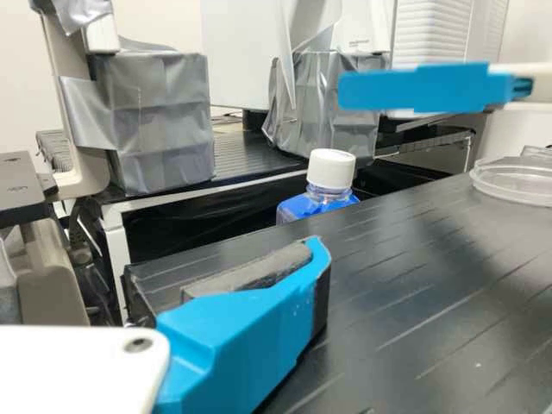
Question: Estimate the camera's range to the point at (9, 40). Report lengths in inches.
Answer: 33.4 inches

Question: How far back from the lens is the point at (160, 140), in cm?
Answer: 32.2 centimetres

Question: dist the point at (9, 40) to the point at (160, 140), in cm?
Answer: 79.0 centimetres

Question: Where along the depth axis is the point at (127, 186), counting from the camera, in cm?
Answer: 31.6 centimetres

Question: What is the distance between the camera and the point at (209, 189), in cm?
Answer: 36.5 centimetres

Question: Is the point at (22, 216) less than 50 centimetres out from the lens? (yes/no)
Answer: yes

